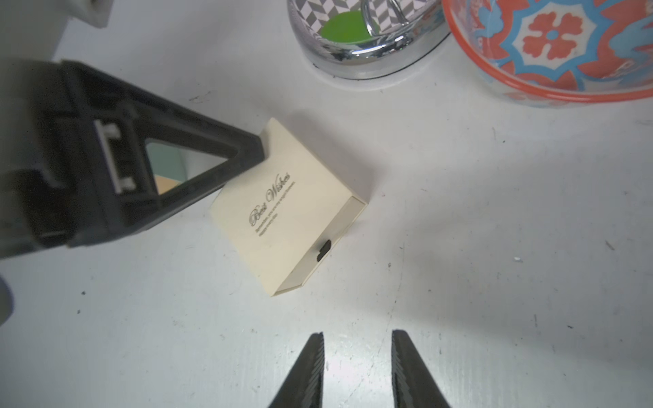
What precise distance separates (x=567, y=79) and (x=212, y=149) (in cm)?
19.9

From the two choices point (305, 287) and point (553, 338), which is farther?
point (305, 287)

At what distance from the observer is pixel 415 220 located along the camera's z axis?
14.2 cm

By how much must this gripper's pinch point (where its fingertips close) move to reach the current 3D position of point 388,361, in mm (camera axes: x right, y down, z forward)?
(30, 37, 45)

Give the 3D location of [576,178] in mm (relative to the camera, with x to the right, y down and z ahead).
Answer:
(126, -14, 117)

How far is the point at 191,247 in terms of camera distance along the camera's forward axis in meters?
0.208

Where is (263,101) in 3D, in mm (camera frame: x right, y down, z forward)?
(-57, -83, 193)

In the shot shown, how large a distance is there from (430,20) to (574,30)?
0.074 m

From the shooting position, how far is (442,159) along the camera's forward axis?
0.461 feet

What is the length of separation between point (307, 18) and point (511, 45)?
5.25 inches

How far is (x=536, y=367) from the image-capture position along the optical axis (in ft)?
0.378

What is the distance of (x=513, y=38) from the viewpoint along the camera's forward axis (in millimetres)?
131

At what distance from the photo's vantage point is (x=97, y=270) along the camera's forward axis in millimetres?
245

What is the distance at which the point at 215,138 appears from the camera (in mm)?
133

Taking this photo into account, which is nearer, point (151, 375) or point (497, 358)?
point (497, 358)

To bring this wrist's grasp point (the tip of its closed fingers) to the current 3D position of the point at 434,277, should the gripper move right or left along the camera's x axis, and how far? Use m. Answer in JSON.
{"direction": "right", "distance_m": 0.056}

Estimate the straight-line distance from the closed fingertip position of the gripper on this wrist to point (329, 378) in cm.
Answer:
7.9

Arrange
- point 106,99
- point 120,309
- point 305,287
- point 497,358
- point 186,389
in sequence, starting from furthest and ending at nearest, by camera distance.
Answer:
1. point 120,309
2. point 186,389
3. point 305,287
4. point 497,358
5. point 106,99

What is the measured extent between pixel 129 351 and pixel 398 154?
0.296 m

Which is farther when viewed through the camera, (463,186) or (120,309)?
(120,309)

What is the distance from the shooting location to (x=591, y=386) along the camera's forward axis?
108 millimetres

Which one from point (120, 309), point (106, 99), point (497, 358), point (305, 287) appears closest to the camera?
point (106, 99)

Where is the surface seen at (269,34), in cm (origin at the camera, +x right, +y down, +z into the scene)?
(-5.4, -14.1, 20.1)

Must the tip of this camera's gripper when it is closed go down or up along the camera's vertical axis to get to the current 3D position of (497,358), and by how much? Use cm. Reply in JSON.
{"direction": "down", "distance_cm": 2.4}

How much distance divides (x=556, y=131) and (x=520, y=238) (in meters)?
0.056

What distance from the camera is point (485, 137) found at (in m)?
0.134

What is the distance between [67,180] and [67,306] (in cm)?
28.3
